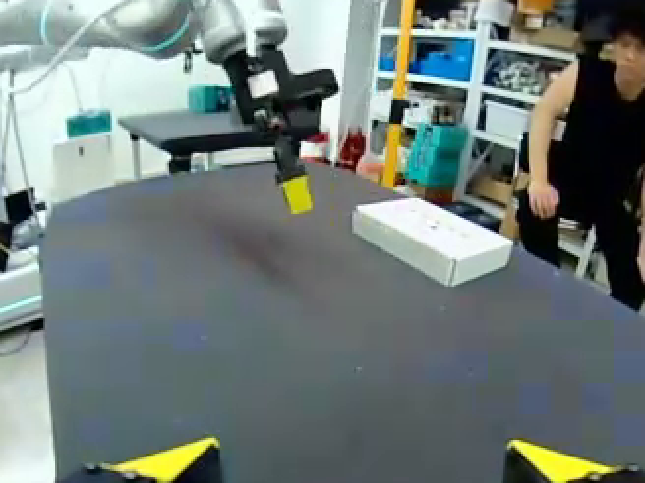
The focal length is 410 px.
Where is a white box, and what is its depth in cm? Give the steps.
Location: (423, 236)
Opposite edges: (358, 208), (496, 270)
Size in the image = √((496 - 358)² + (270 - 208)²) = 151 px
Physical size ≈ 22.8 cm
Distance from the camera = focal length · physical size / size in the image = 410 · 22.8 / 151 = 61.9 cm
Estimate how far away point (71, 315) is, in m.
0.381
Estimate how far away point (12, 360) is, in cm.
122.5
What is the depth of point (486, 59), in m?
2.605
